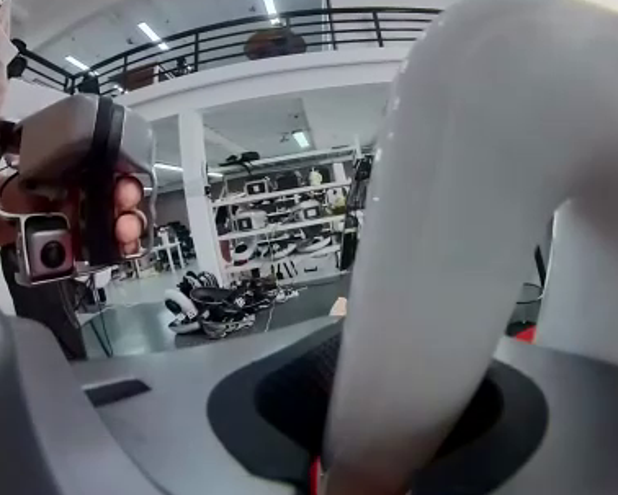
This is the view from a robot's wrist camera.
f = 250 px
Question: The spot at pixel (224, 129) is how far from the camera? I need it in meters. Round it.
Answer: 3.98 m.

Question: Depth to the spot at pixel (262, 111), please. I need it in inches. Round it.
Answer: 136 in.

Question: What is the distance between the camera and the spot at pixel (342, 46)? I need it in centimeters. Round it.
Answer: 261 cm.

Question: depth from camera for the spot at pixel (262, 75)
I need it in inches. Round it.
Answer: 97 in.

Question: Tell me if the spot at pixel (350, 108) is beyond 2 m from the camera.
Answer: Yep.

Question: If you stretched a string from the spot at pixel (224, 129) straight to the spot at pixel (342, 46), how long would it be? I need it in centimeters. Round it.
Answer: 239 cm.

